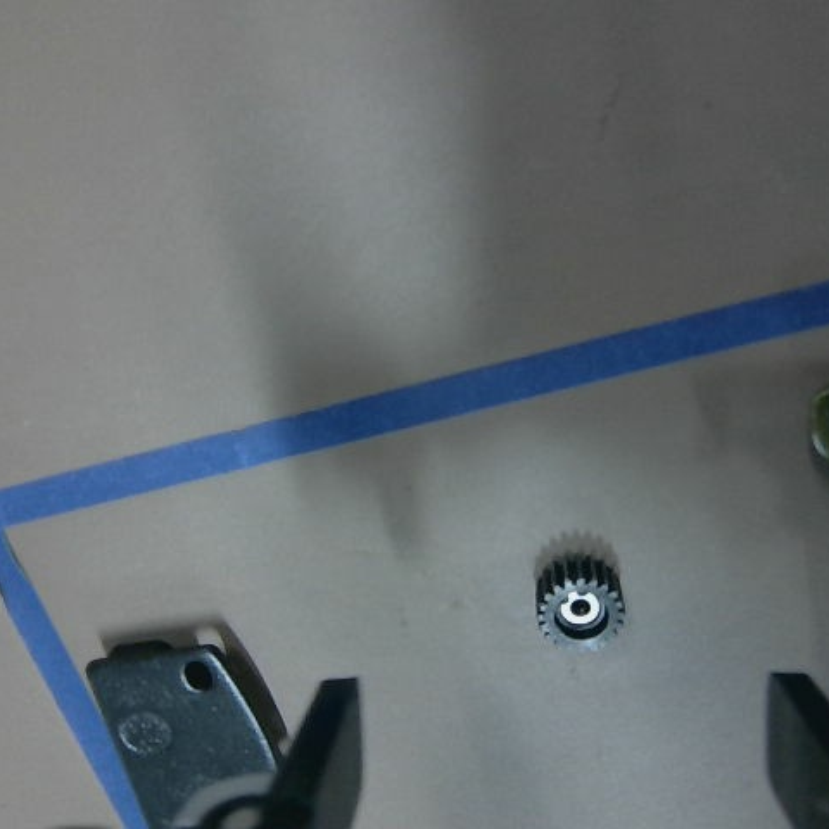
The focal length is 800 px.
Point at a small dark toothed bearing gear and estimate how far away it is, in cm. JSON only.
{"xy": [581, 603], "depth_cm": 19.6}
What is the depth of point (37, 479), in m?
0.190
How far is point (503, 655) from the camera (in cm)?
20.5
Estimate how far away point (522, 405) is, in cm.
18.3
